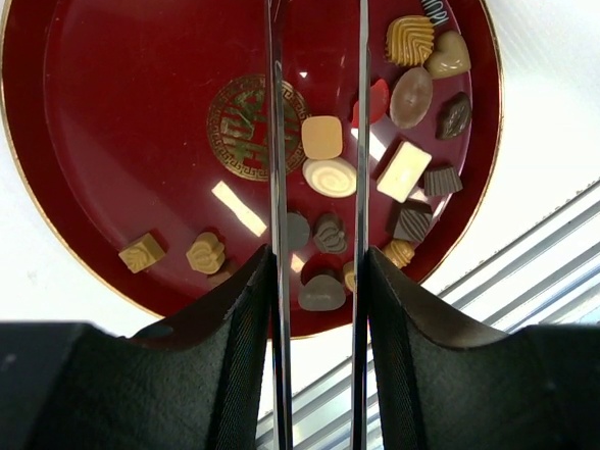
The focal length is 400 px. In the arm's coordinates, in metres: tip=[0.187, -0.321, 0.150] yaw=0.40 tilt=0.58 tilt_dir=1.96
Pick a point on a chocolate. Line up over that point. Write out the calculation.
Chocolate: pixel (454, 117)
Spot straight below the gripper: (318, 181)
Gap right in the picture ≈ 0.086 m
Gap up in the picture ≈ 0.041 m
Picture right, in the arm's axes = (cos(yaw), sin(yaw)) = (cos(0.40), sin(0.40)) = (0.921, 0.389)
Picture up, in the arm's axes = (-sin(yaw), cos(yaw)) = (-0.389, 0.921)
Move = gap right * picture right + gap up * picture up = 0.086 * (0.921, 0.389) + 0.041 * (-0.389, 0.921) = (0.063, 0.071) m
Goal = tip + move = (0.187, -0.321) + (0.063, 0.071) = (0.250, -0.250) m
Length of the move = sqrt(0.063^2 + 0.071^2) = 0.095 m
Lined up before the move (within 0.02 m)? 0.095 >= 0.02, so no
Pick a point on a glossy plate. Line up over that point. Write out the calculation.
Glossy plate: pixel (135, 59)
Spot straight below the gripper: (318, 181)
Gap right in the picture ≈ -0.116 m
Gap up in the picture ≈ 0.076 m
Picture right, in the arm's axes = (cos(yaw), sin(yaw)) = (cos(0.40), sin(0.40)) = (0.921, 0.389)
Picture up, in the arm's axes = (-sin(yaw), cos(yaw)) = (-0.389, 0.921)
Move = gap right * picture right + gap up * picture up = -0.116 * (0.921, 0.389) + 0.076 * (-0.389, 0.921) = (-0.136, 0.025) m
Goal = tip + move = (0.187, -0.321) + (-0.136, 0.025) = (0.051, -0.296) m
Length of the move = sqrt((-0.136)^2 + 0.025^2) = 0.138 m
Lined up before the move (within 0.02 m)? 0.138 >= 0.02, so no
